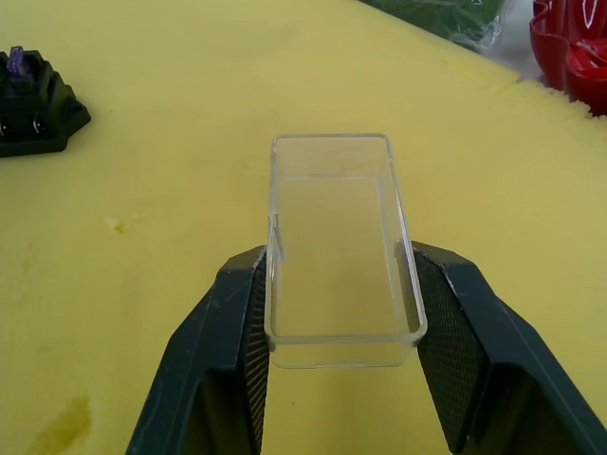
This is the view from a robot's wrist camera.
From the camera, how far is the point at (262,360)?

7.2 centimeters

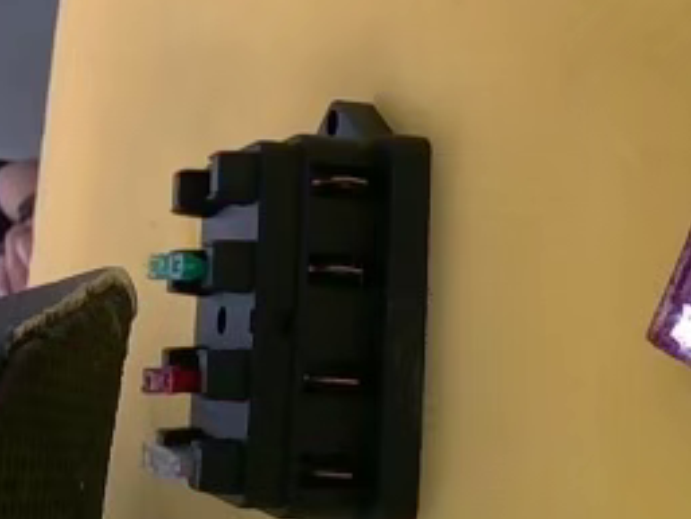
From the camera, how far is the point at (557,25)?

13.9 centimeters

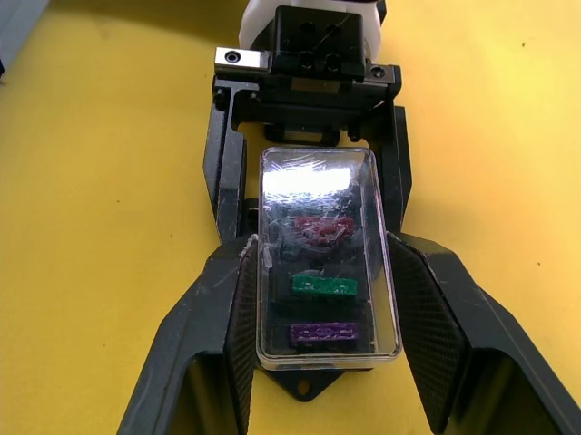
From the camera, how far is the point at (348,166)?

12.2 centimeters

